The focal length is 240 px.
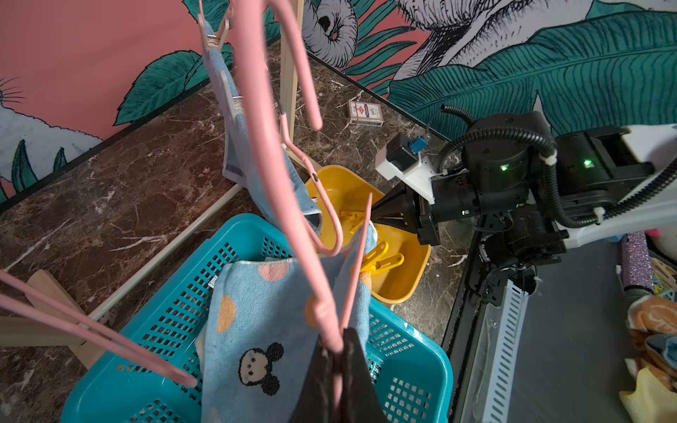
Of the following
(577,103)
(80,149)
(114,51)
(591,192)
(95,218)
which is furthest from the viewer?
(577,103)

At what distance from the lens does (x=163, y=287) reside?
0.907 ft

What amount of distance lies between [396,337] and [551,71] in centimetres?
60.8

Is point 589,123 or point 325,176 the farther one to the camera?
point 589,123

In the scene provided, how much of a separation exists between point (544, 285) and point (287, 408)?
555 mm

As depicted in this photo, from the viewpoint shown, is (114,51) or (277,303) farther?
(114,51)

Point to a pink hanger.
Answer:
(278,165)

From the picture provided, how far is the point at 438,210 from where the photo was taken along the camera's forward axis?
31.0 centimetres

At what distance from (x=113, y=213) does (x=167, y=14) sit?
374 mm

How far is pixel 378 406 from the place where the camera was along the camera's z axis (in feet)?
0.200

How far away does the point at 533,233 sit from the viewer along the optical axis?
1.243 feet

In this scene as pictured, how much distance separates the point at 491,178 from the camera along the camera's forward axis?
0.800 ft

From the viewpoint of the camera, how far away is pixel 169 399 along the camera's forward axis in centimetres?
31.1

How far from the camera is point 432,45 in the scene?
591mm

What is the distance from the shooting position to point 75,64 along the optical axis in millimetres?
390

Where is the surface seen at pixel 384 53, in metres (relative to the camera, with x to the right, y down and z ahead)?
(0.147, -0.400, 0.667)

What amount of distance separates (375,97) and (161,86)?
0.532m

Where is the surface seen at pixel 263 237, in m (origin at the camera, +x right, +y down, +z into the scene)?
(-0.099, 0.043, 0.340)
